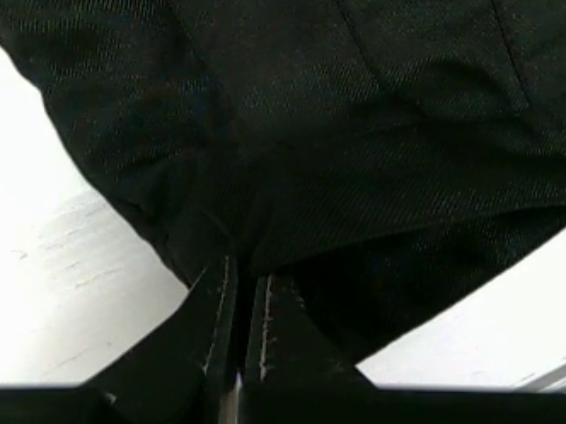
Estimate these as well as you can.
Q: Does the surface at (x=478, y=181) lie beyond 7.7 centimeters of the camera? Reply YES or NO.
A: YES
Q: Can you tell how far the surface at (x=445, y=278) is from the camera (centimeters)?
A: 20.3 centimeters
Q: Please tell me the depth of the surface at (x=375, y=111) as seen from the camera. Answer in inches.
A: 7.5 inches
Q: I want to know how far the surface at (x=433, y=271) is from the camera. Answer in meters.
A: 0.203 meters
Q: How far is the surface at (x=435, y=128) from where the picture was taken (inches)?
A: 7.7 inches
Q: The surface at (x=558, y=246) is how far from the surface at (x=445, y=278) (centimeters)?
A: 5.6 centimeters
